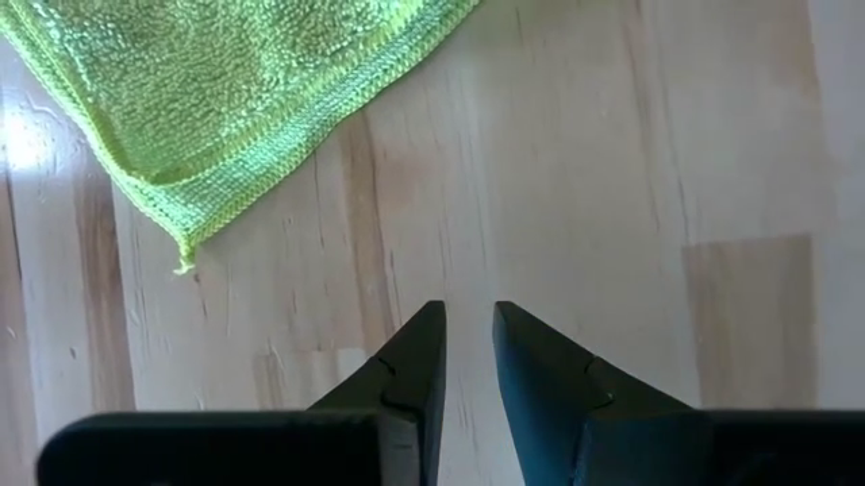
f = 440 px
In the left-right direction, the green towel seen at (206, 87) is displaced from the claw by 3.3 in to the left.
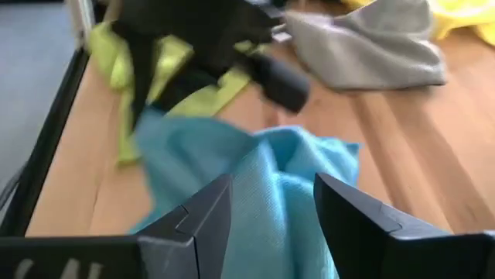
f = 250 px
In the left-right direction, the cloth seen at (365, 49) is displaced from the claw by 5.2 in to the right.
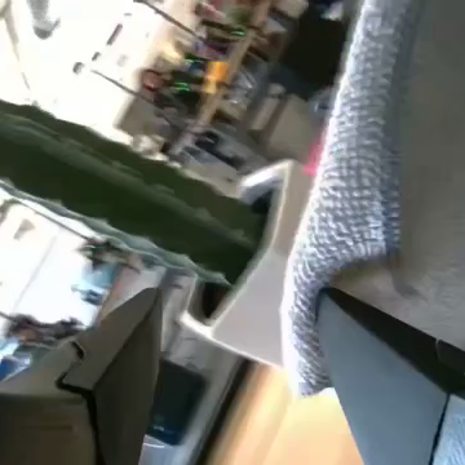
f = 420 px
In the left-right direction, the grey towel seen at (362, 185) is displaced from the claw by 0.8 in to the right.
